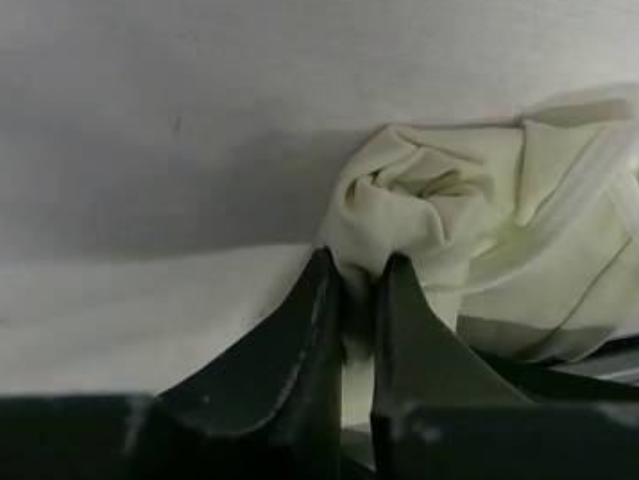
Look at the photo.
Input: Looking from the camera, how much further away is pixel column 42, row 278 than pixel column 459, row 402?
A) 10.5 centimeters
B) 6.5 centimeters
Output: B
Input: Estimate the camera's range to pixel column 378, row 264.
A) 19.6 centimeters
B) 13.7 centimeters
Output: B
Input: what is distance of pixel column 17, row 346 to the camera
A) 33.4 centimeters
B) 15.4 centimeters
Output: B
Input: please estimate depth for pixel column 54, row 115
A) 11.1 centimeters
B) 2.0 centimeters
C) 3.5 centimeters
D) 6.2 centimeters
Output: A
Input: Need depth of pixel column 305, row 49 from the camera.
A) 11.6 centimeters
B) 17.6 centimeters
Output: A
